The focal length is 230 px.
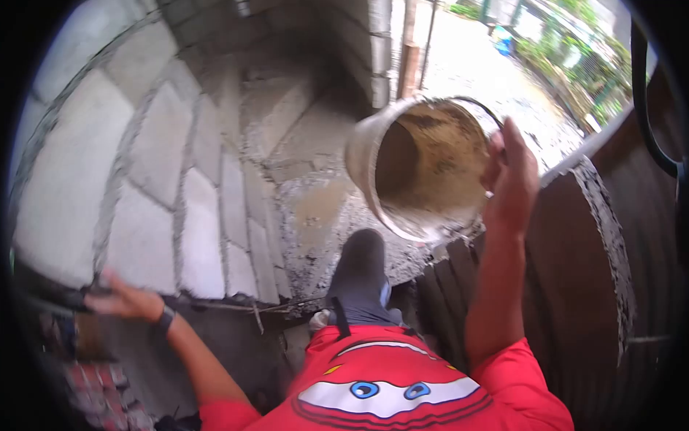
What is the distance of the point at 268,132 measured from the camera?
1.198 m

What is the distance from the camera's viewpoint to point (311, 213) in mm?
1365

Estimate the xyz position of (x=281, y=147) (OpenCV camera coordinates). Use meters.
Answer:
(-0.373, -0.402, 1.250)

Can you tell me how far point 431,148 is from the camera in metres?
0.654

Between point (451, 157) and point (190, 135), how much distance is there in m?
0.804

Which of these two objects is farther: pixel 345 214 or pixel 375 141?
pixel 345 214

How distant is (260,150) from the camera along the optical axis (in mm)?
1169

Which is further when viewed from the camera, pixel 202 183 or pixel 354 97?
pixel 354 97

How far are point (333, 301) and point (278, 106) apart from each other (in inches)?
44.80

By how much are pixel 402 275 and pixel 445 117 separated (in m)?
0.946

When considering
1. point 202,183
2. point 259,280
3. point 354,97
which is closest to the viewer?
point 202,183

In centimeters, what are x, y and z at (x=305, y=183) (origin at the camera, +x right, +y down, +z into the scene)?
(-25.1, -20.7, 143.1)

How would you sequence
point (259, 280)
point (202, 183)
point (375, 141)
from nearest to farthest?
point (375, 141), point (202, 183), point (259, 280)

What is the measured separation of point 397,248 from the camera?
57.34 inches

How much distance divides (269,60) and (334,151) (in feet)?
2.587

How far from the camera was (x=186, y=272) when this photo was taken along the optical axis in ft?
1.427

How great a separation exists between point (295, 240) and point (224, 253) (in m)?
0.659

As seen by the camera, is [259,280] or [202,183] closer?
[202,183]

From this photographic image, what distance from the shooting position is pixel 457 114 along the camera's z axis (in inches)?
16.34

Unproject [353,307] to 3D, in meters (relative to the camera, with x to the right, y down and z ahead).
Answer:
(0.022, 0.241, 0.556)

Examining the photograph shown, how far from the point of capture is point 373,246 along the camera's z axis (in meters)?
0.668

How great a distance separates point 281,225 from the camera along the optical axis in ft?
4.373

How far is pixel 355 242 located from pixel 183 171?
0.549 metres
